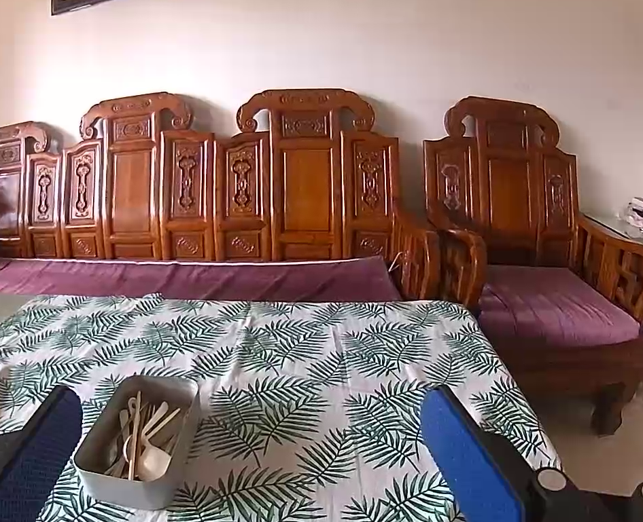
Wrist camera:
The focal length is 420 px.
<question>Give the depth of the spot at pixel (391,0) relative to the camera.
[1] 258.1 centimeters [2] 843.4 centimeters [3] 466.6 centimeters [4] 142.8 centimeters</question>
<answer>4</answer>
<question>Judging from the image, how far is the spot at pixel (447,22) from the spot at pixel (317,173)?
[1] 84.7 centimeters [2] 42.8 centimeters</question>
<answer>1</answer>
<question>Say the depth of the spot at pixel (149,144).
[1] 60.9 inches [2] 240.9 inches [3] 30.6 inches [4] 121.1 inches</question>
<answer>1</answer>
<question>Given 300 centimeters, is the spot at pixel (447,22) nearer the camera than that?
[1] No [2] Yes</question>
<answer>2</answer>
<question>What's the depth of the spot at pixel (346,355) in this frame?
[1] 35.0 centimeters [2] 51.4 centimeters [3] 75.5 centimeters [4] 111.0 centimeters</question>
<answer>3</answer>
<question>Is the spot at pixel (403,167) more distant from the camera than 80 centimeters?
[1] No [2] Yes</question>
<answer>2</answer>
